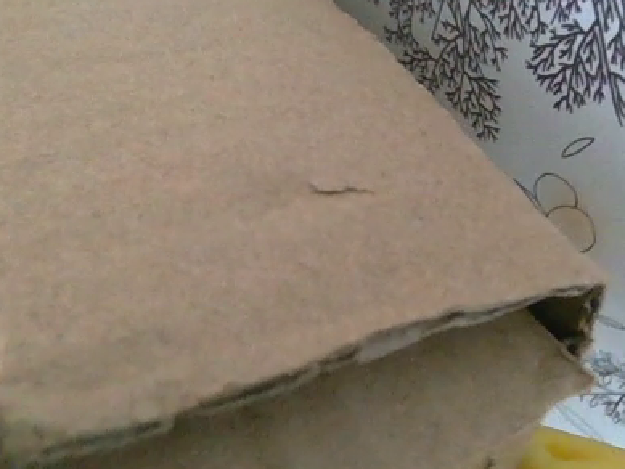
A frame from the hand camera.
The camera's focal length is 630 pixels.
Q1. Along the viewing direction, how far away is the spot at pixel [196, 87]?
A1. 3.3 inches

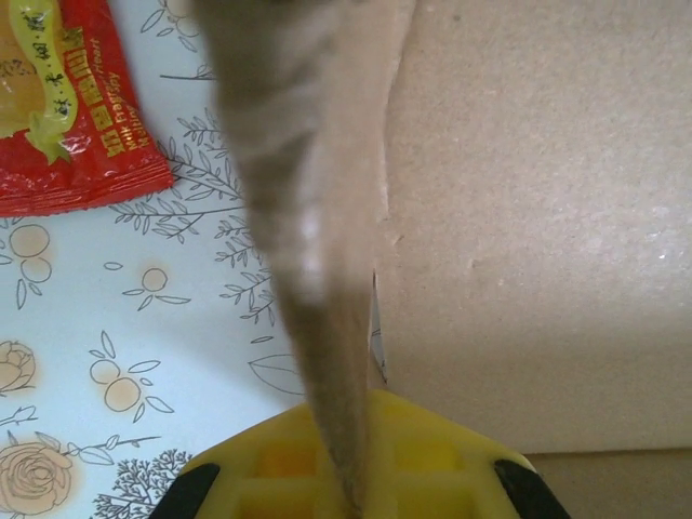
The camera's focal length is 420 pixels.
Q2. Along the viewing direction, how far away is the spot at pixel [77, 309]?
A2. 5.7 inches

